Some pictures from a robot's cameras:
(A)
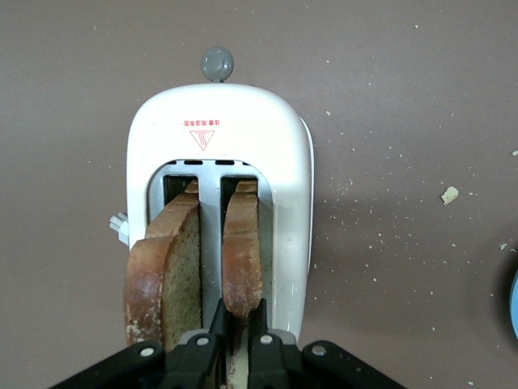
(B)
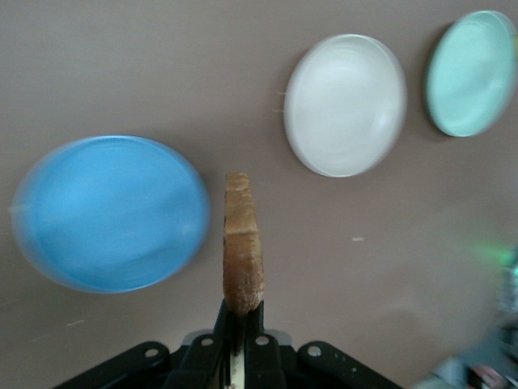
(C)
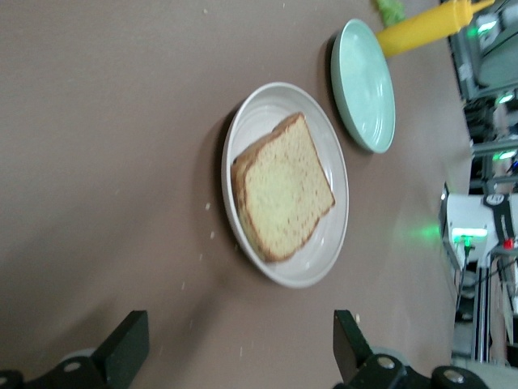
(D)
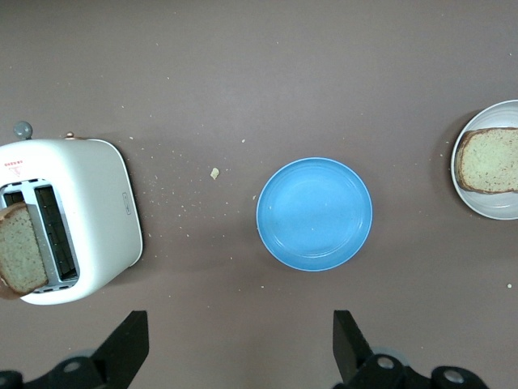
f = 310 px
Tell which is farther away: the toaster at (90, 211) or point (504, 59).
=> point (504, 59)
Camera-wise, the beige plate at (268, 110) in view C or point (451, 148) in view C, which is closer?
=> beige plate at (268, 110) in view C
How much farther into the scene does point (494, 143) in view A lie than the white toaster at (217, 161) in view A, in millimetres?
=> 111
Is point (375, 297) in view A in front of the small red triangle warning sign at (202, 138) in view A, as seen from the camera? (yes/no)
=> no
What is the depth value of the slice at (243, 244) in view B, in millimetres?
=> 153
